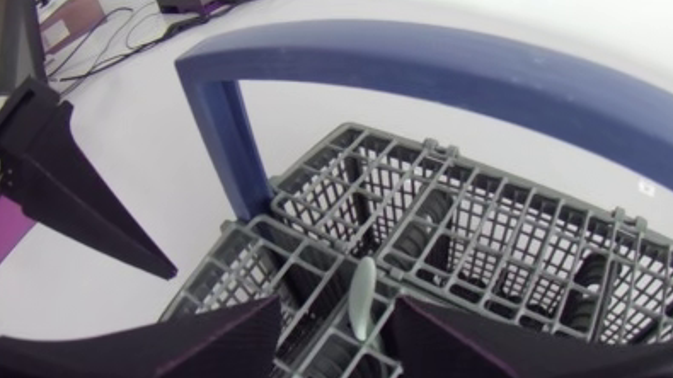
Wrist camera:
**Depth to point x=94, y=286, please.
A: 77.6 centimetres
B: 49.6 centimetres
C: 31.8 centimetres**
C: 31.8 centimetres

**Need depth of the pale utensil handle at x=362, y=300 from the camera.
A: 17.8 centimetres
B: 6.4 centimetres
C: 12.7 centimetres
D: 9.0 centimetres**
C: 12.7 centimetres

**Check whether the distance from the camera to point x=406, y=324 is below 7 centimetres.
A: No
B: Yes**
A: No

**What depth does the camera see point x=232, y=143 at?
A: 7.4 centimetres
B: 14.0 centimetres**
B: 14.0 centimetres

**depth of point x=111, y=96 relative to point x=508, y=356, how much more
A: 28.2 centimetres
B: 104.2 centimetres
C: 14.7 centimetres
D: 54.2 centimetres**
D: 54.2 centimetres

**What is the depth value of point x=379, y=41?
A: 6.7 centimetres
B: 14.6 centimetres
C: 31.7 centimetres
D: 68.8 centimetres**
A: 6.7 centimetres

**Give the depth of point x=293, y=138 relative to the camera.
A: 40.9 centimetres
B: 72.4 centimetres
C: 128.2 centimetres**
A: 40.9 centimetres

